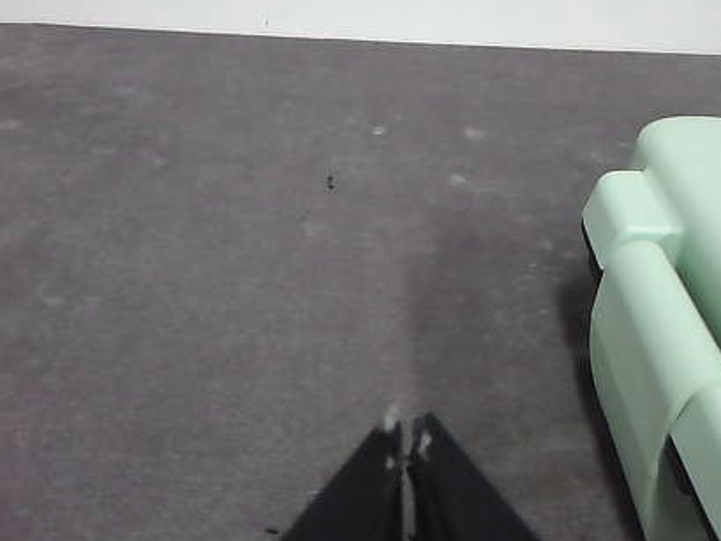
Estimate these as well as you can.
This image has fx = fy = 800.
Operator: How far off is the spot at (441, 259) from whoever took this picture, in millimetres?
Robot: ~394 millimetres
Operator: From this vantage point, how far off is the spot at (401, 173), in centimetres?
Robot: ~47.3 centimetres
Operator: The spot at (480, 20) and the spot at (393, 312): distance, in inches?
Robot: ~16.2 inches
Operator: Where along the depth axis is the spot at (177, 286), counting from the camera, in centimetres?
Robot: ~37.0 centimetres
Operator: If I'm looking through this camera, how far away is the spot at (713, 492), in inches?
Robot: ~7.5 inches
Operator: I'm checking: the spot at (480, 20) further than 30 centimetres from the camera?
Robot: yes
